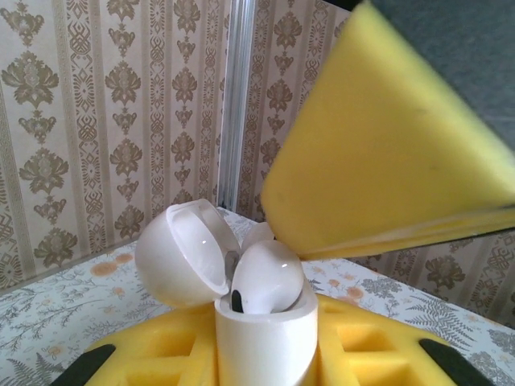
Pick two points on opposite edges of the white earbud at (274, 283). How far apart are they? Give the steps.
True span ≈ 1.5 cm
Edge pixels: (237, 266), (299, 295)
Span in the image = √((299 - 237)² + (295 - 266)²) = 68 px
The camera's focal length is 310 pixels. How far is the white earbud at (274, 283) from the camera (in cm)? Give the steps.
Depth = focal length · true span / span in the image = 310 · 1.5 / 68 = 6.8 cm
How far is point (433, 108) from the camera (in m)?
0.04
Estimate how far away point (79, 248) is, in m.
0.57
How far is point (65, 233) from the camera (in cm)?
53.9
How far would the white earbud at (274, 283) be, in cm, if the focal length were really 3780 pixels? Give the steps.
Depth = focal length · true span / span in the image = 3780 · 1.5 / 68 = 83.4 cm
